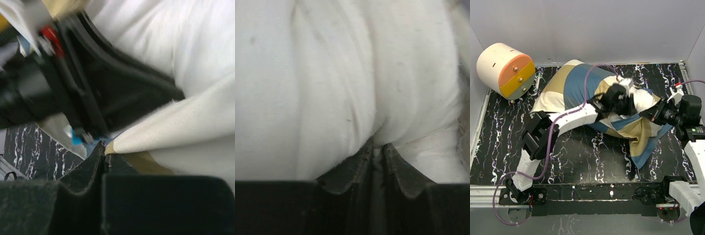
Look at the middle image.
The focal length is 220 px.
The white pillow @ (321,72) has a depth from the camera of 11.2 cm.
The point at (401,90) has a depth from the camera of 12.4 cm.
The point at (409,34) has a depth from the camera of 12.1 cm.
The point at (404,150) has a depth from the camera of 14.2 cm.
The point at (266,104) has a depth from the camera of 10.8 cm.
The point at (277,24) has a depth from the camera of 11.3 cm.
